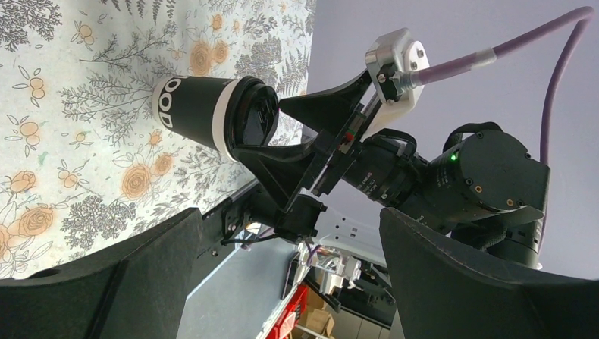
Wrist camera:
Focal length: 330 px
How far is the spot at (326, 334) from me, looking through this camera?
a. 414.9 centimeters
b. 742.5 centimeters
a
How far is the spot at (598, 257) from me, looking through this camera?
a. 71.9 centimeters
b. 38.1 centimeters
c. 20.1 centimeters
a
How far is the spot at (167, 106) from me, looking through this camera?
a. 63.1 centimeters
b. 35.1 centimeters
b
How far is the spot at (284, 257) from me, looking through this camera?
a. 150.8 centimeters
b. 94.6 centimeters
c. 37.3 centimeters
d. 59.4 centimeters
b
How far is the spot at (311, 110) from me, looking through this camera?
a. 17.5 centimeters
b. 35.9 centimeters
b
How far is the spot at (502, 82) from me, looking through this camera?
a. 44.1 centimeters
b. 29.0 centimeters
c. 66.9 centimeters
c
